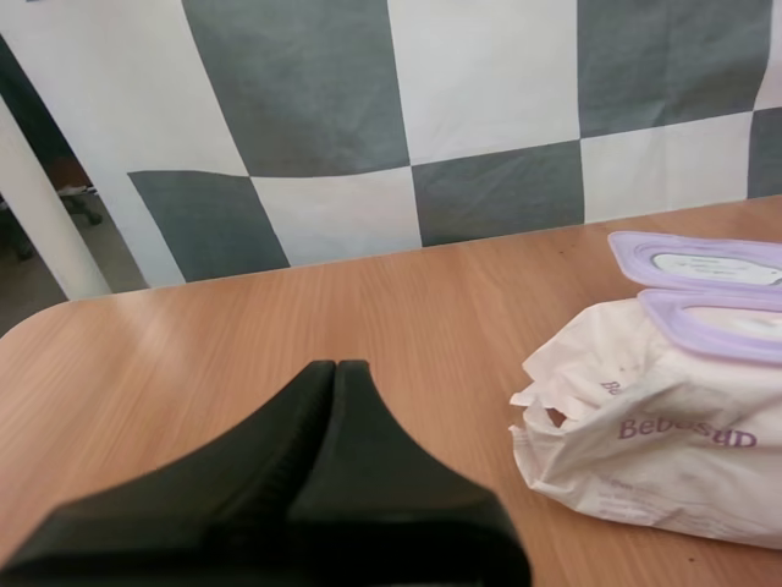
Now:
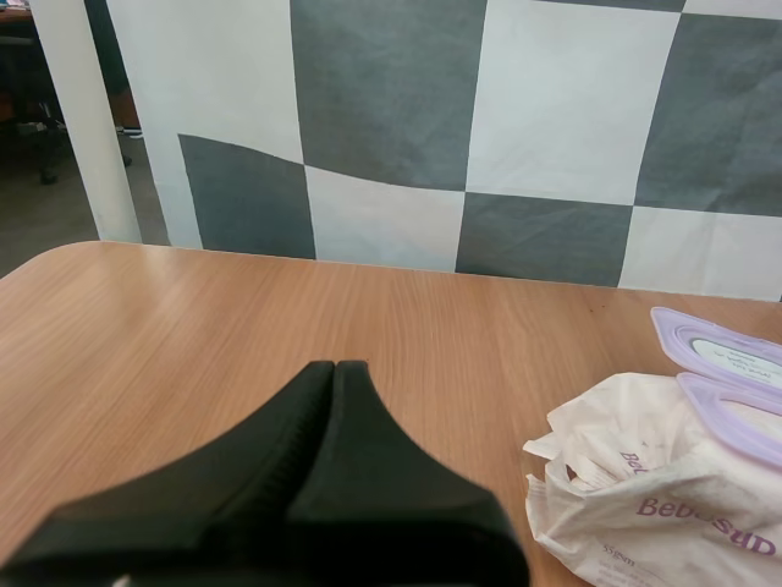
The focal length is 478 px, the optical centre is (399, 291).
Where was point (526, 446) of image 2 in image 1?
[512, 400]
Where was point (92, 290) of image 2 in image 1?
[69, 351]
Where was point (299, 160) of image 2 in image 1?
[244, 173]
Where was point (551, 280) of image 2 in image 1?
[518, 232]
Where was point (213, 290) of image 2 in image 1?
[187, 322]
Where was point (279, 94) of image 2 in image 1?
[203, 115]
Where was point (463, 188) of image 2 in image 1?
[408, 163]
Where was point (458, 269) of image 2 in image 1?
[425, 243]
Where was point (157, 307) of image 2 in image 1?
[135, 352]
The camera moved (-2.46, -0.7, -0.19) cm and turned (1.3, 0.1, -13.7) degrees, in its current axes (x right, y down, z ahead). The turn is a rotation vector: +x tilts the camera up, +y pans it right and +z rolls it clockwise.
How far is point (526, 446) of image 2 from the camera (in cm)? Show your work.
Same point in image 1: (512, 400)
Lens distortion: small
Without the rotation = (512, 400) rotated by (-1.3, -0.1, 13.7) degrees = (481, 435)
Parallax in x = 481 − 526 = -45 px
Pixels from centre = 481 − 399 = 82 px
Depth = (focal length × move right − pixels from centre × move ahead) / parallax = (478 × (-2.46) − 82 × (-0.19)) / (-45) = (-1175.88 − (-15.58)) / (-45) = -1160.3 / (-45) = 25.8 cm
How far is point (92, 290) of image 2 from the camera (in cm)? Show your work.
Same point in image 1: (69, 351)
Lens distortion: small
Without the rotation = (69, 351) rotated by (-1.3, -0.1, 13.7) degrees = (61, 282)
Parallax in x = 61 − 92 = -31 px
Pixels from centre = 61 − 399 = -338 px
Depth = (focal length × move right − pixels from centre × move ahead) / parallax = (478 × (-2.46) − (-338) × (-0.19)) / (-31) = (-1175.88 − 64.22) / (-31) = -1240.1 / (-31) = 40.0 cm
